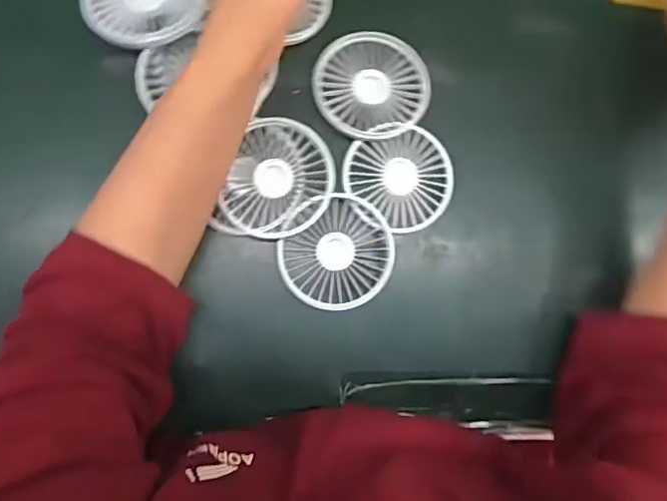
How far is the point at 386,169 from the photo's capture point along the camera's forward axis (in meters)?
0.447

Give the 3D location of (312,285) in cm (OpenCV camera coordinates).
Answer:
(-1.6, 2.8, 44.4)

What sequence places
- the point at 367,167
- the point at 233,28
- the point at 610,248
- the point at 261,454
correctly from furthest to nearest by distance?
1. the point at 610,248
2. the point at 367,167
3. the point at 261,454
4. the point at 233,28

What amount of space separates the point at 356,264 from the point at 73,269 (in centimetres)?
20.6

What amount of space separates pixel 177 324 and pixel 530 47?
354mm

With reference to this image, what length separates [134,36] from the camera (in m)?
0.408

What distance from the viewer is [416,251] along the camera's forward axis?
45.9cm

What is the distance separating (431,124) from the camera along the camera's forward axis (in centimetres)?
45.7

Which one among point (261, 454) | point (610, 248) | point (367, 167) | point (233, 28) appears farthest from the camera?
point (610, 248)

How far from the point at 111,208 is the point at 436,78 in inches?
10.56

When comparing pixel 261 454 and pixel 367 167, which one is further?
pixel 367 167

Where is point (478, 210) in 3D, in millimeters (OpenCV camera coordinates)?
(120, -33, 471)

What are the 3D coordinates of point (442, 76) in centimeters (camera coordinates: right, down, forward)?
(8.7, -13.9, 45.6)

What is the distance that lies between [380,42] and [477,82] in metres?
0.084

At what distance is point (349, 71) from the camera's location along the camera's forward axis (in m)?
0.450

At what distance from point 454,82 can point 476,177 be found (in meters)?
0.078

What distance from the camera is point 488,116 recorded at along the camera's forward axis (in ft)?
1.516

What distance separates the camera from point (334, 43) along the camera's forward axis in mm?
451

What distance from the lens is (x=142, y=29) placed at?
41.3 centimetres

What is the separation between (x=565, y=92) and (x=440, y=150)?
4.57 inches

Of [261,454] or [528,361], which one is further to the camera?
[528,361]

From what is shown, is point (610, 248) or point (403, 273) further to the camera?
point (610, 248)

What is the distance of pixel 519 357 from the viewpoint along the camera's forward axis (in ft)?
1.513
